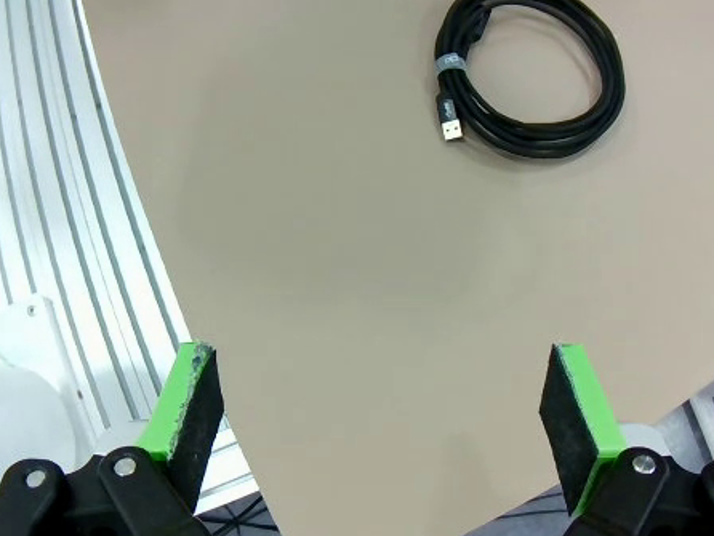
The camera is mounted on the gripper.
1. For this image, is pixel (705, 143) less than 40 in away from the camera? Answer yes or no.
yes
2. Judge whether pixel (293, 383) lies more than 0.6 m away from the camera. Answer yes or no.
no
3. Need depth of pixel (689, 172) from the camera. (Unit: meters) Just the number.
0.388
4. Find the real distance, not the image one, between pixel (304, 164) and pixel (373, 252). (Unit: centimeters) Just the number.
7.6
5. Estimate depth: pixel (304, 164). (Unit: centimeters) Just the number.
38.2
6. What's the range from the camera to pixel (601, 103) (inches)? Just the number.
15.0
